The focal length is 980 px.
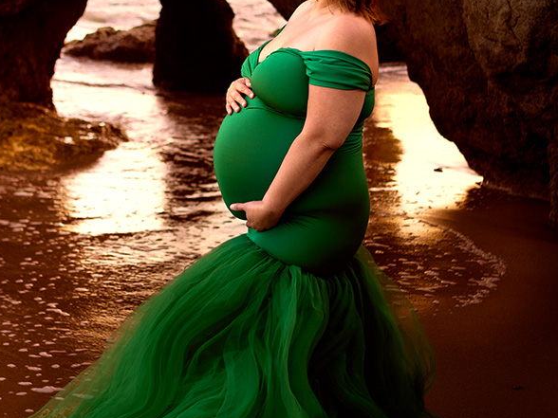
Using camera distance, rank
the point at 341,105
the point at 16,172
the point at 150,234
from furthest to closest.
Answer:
1. the point at 16,172
2. the point at 150,234
3. the point at 341,105

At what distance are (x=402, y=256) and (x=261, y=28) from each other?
1708 centimetres

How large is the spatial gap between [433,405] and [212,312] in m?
1.38

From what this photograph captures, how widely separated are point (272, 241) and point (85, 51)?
14737 millimetres

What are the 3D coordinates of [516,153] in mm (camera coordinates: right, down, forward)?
(1702, -410, 7340)

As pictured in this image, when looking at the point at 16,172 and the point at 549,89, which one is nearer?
the point at 549,89

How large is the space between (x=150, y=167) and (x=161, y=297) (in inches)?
219

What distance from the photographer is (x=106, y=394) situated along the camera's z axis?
2.78 m

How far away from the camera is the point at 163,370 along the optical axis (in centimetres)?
269

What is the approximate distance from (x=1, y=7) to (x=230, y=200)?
6478 millimetres

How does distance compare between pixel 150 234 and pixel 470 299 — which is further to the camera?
pixel 150 234

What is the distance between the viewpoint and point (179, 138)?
31.7 feet

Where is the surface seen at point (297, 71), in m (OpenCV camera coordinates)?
(0.05, -0.37, 2.63)

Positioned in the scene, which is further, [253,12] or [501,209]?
[253,12]

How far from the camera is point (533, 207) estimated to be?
7.13 meters

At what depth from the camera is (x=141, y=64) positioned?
53.6 ft

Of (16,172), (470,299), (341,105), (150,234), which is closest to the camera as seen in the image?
(341,105)

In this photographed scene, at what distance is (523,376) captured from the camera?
4062mm

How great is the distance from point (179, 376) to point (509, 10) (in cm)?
371

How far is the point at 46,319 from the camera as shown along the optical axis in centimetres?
458

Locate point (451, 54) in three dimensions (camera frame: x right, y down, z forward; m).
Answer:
(1.20, -1.10, 7.08)

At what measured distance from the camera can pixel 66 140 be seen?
341 inches

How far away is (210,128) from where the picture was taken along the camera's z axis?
33.9 ft
